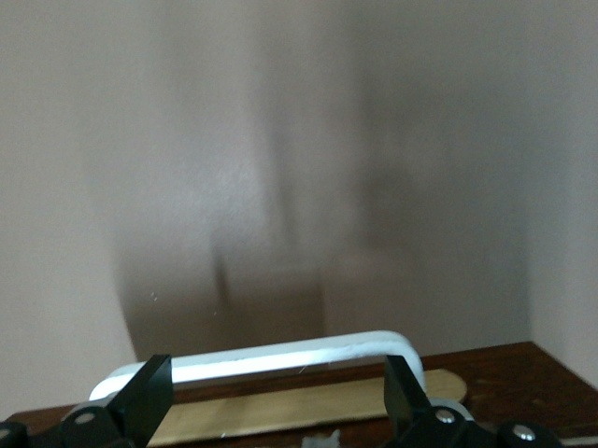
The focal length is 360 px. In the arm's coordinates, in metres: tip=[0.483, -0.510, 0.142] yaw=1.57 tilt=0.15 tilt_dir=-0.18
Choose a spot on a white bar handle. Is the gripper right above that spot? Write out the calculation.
White bar handle: at (219, 364)
Spot straight below the gripper: (281, 351)
Error right in the picture ≈ -0.030 m
Error up in the picture ≈ -0.006 m
Picture right, in the arm's axes = (cos(yaw), sin(yaw)) = (cos(1.57), sin(1.57)) = (0.001, 1.000)
Picture up, in the arm's axes = (-sin(yaw), cos(yaw)) = (-1.000, 0.001)
Move = error right * picture right + error up * picture up = -0.030 * (0.001, 1.000) + (-0.006) * (-1.000, 0.001) = (0.006, -0.030) m
Target = tip + move = (0.483, -0.510) + (0.006, -0.030) = (0.489, -0.540) m
Distance to move = sqrt(0.006^2 + (-0.030)^2) = 0.031 m
Lined up (within 0.02 m)? 0.031 >= 0.02, so no
